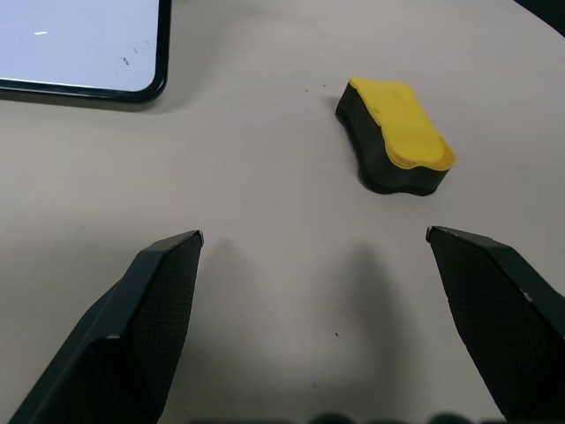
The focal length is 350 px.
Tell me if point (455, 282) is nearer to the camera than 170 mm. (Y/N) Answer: Y.
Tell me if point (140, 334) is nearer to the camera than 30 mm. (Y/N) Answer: N.
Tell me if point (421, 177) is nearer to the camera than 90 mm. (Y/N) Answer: N.
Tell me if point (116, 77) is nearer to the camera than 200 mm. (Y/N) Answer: Y.
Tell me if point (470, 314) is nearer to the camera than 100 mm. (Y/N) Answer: Y.
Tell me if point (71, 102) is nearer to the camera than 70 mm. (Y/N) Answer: N.
